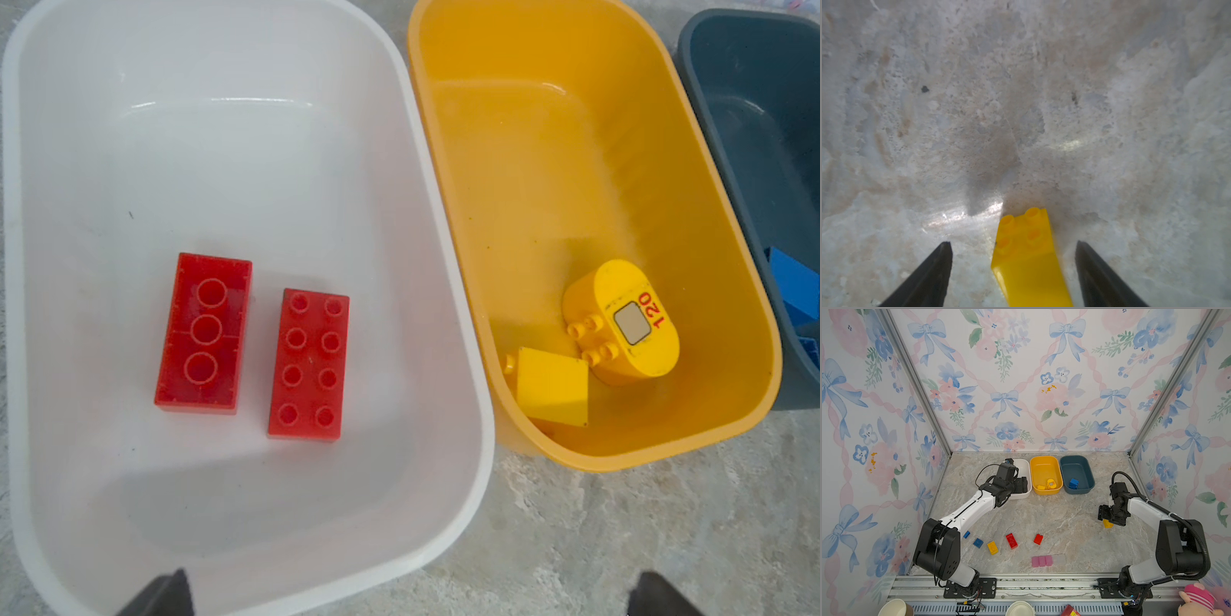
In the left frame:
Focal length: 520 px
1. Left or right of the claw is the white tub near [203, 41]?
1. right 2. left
2
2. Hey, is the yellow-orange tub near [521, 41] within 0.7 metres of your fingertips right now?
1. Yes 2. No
1
